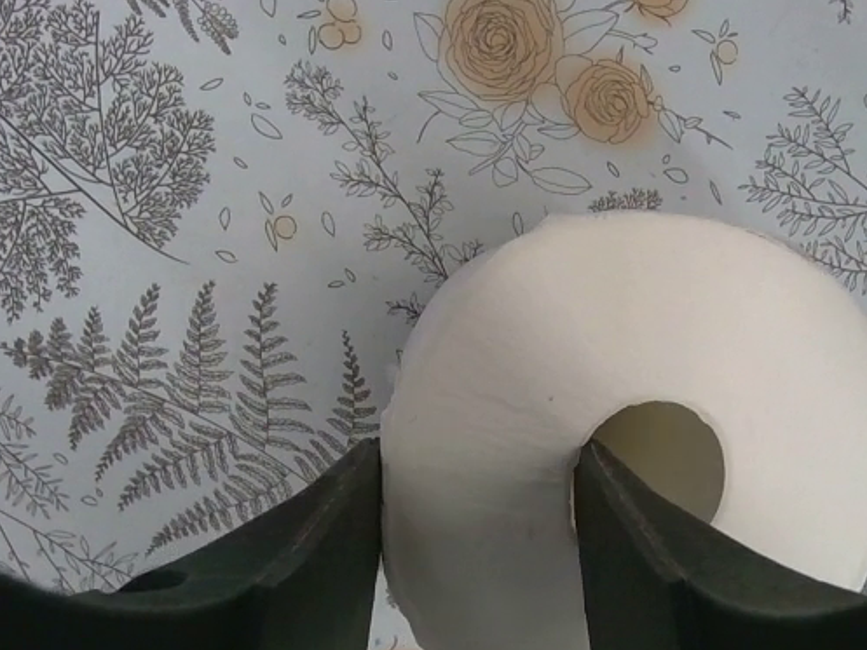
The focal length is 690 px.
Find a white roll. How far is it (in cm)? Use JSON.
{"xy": [604, 314], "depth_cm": 13.1}
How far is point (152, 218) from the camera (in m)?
0.219
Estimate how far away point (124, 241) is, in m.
0.219
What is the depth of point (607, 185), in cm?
23.1
